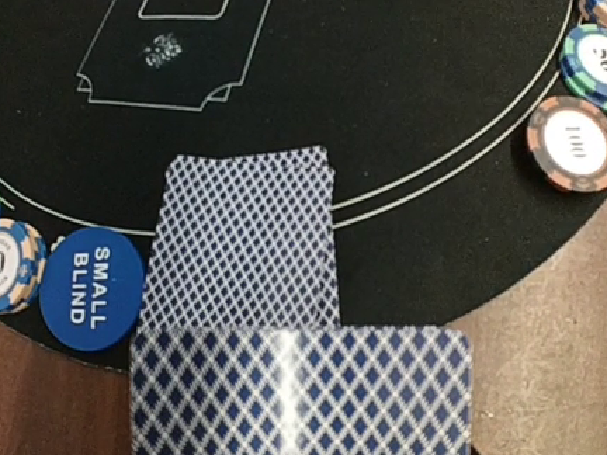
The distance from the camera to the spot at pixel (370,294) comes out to 6 inches.
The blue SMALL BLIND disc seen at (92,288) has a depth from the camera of 6 inches.
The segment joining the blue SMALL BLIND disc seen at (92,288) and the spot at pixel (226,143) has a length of 3 inches.
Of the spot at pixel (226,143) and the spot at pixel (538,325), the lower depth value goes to the spot at pixel (538,325).
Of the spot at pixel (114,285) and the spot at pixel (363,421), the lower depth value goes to the spot at pixel (363,421).
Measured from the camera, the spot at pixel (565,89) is 7 inches away.
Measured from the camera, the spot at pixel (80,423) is 6 inches away.
